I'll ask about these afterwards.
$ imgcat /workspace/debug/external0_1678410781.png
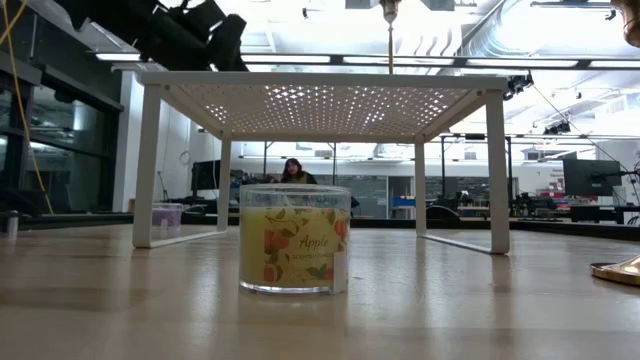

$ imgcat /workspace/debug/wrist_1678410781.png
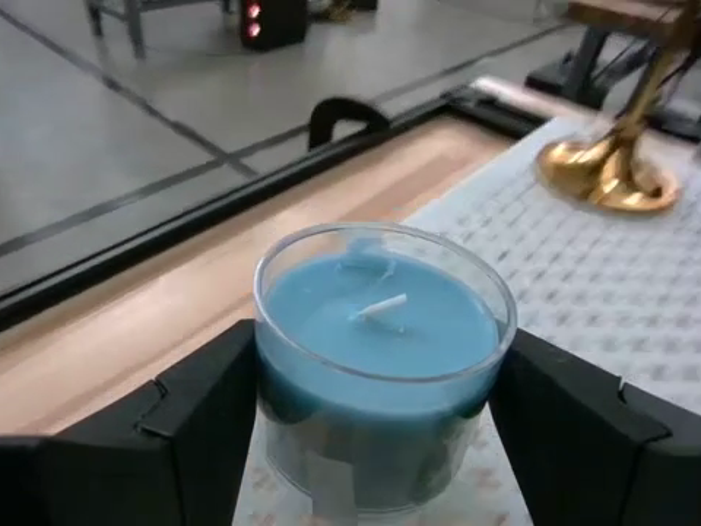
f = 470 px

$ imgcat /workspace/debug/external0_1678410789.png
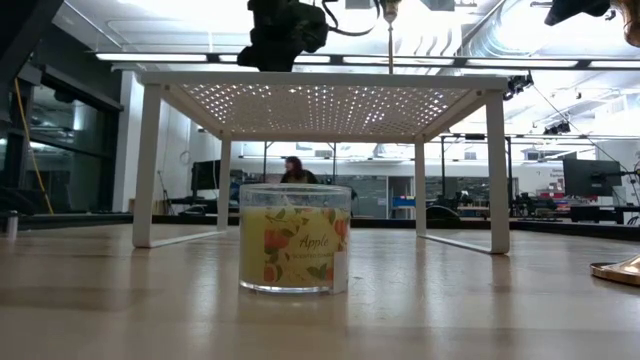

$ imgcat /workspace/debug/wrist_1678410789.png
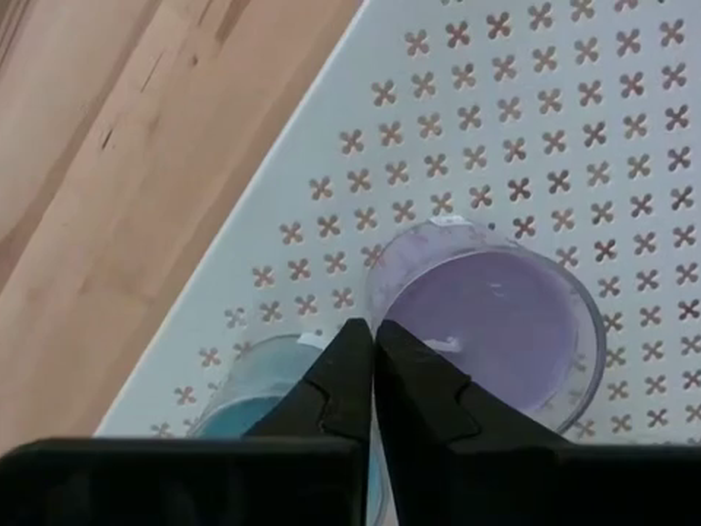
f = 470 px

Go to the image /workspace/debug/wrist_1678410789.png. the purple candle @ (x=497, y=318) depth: 4.3 inches
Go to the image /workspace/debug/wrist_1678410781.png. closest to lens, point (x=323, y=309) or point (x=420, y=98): point (x=323, y=309)
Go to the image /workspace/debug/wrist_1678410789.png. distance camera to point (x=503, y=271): 4.3 inches
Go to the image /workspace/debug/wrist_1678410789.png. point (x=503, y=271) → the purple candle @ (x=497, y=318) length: 0.4 inches
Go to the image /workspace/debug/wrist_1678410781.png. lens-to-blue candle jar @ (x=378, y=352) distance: 3.5 inches
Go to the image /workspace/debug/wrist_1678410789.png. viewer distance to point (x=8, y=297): 11.9 inches
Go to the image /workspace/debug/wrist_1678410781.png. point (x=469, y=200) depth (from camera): 8.9 inches
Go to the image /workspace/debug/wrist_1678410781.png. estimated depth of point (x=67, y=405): 11.2 inches
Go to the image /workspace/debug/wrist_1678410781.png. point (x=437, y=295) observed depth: 4.1 inches
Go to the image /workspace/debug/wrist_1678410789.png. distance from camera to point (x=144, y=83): 11.0 inches
